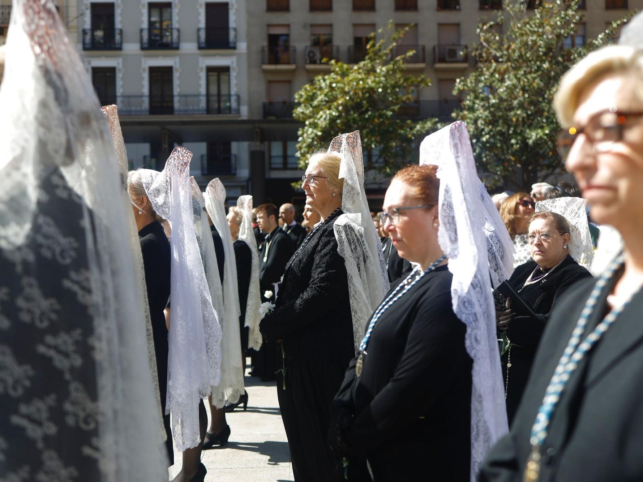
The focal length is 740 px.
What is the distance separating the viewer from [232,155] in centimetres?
3435

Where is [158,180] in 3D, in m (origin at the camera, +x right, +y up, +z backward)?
(-1.05, 0.39, -4.76)

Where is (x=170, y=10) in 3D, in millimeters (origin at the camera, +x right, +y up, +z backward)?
(-6943, 10589, -33953)

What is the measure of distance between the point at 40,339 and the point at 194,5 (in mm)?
34241

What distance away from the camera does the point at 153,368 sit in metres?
3.36

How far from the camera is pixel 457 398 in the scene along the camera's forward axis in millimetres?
2749

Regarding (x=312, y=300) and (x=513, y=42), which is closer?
(x=312, y=300)

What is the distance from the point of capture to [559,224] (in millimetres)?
4532

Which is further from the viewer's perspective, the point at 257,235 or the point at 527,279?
the point at 257,235

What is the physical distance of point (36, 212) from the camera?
187cm

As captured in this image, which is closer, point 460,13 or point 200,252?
point 200,252

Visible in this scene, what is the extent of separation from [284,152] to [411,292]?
106 feet

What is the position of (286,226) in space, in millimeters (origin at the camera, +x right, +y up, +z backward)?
(-513, 209, -10806)

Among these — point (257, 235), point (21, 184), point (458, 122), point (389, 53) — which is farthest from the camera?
point (389, 53)

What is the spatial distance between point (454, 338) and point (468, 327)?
0.06m

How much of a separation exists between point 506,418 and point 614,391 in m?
1.53

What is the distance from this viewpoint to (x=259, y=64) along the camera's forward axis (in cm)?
3379

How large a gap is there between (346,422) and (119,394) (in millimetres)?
987

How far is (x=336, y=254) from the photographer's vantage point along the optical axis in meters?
4.16

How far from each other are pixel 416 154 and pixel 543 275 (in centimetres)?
2382

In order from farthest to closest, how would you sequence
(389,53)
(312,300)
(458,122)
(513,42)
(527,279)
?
1. (389,53)
2. (513,42)
3. (527,279)
4. (312,300)
5. (458,122)

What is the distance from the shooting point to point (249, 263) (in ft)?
29.0

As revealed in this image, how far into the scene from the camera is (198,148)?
3461 centimetres
